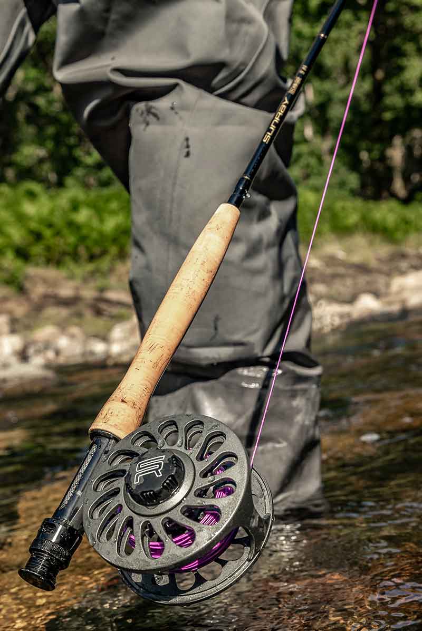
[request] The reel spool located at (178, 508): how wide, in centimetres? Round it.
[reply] 10 cm
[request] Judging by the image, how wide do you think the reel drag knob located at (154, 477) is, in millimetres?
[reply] 34 mm
